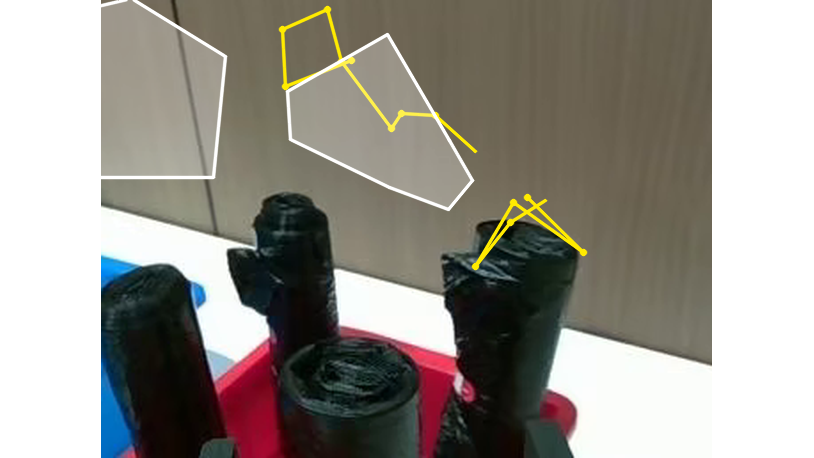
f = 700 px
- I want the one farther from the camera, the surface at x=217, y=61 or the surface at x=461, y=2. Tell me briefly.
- Probably the surface at x=217, y=61.
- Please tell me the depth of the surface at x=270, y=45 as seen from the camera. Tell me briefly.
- Approximately 56.1 cm.
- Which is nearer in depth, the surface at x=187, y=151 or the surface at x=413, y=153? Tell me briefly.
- That would be the surface at x=413, y=153.
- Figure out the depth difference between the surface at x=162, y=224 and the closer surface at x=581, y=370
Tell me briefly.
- The surface at x=162, y=224 sits 23.4 cm further back.
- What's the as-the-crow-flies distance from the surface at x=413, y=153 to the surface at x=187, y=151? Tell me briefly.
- They're about 25.2 cm apart.
